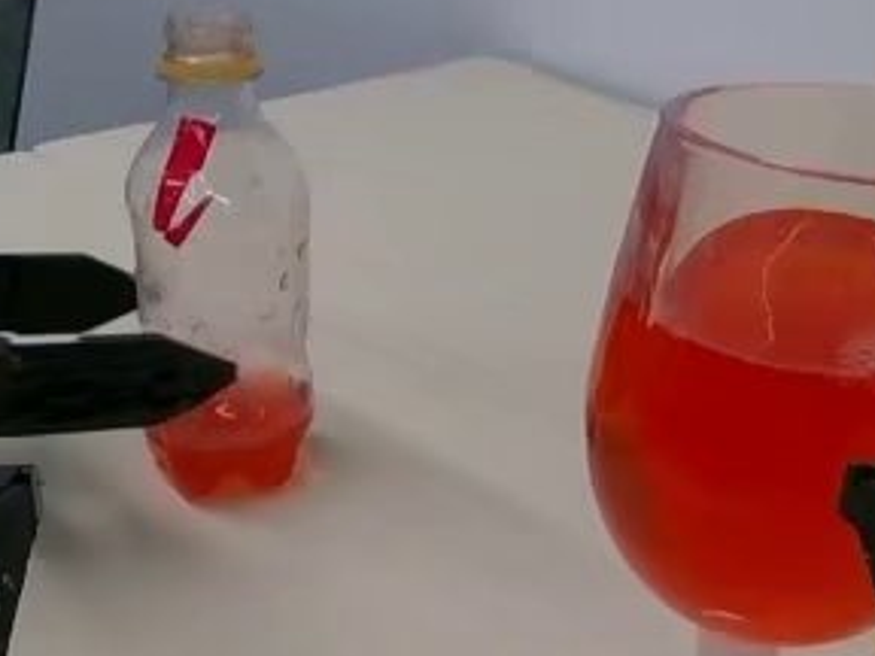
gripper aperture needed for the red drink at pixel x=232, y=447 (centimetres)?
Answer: Something like 5.3 centimetres.
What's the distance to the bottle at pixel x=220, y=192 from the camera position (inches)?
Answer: Around 13.9 inches.
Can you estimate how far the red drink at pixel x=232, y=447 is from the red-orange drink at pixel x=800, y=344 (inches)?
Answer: Straight line: 9.3 inches.
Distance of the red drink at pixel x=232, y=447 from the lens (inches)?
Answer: Around 15.4 inches.
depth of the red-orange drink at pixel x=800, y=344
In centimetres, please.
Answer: I'd say 17.9 centimetres.
